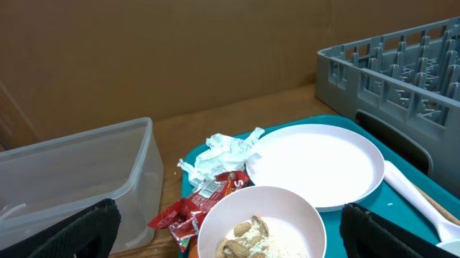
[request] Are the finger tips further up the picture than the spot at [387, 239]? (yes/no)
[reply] yes
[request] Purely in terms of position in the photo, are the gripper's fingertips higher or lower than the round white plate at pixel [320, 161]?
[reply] lower
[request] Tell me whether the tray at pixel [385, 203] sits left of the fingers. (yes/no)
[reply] no
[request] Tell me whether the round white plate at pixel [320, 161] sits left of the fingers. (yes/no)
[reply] no
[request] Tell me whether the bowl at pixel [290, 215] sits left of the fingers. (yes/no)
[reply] no
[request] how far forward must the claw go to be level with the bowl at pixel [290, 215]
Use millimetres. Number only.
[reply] 117
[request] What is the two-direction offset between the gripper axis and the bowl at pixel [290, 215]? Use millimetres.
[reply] 66 right / 125 down
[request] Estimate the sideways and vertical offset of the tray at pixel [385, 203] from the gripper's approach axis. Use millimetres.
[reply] 181 right / 123 down
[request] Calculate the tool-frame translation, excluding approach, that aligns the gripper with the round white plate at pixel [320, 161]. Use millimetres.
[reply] 134 right / 125 down
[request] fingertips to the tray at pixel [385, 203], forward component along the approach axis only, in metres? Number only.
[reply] 0.134
